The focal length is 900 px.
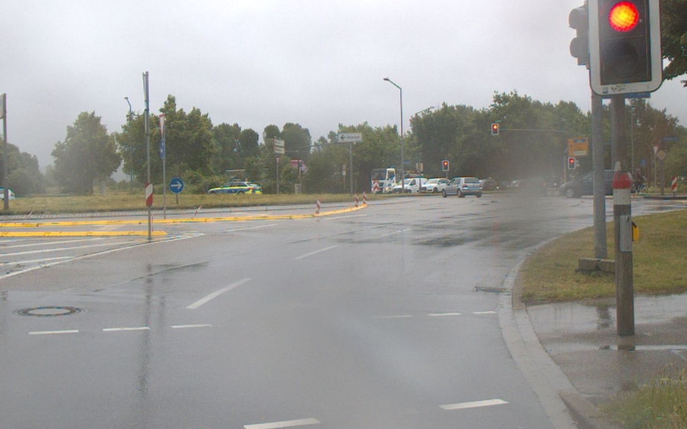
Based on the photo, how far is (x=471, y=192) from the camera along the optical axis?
2547 inches

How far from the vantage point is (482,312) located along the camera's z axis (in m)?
10.4

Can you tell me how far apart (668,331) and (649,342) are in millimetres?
708

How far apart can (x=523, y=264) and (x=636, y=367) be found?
7134 mm

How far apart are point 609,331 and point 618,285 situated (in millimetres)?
3166

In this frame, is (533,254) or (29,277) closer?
(29,277)

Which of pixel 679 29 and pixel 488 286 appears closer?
pixel 488 286

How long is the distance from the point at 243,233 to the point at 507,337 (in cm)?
1413

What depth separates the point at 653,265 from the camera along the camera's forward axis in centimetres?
1376

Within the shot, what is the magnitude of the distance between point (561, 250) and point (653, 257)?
1554mm

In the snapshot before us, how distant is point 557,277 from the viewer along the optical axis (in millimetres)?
12516

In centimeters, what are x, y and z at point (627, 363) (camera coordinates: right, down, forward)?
(228, 114, 737)

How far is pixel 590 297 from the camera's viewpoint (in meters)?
11.1

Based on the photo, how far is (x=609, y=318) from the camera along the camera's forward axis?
9.46 metres

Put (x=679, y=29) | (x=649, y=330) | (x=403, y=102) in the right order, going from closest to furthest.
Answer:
(x=649, y=330) → (x=679, y=29) → (x=403, y=102)

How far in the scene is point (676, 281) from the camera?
1194 cm

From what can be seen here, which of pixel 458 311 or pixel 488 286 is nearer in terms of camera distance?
pixel 458 311

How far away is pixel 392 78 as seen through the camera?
1778 inches

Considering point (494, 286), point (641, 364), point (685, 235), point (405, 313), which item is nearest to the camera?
point (641, 364)

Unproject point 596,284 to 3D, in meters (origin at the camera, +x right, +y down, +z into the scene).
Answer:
(3.31, 0.87, 11.93)

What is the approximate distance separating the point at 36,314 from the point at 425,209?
81.6 ft

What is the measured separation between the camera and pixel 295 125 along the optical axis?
45.5 metres

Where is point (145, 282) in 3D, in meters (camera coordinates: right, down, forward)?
(-4.60, 1.51, 20.66)
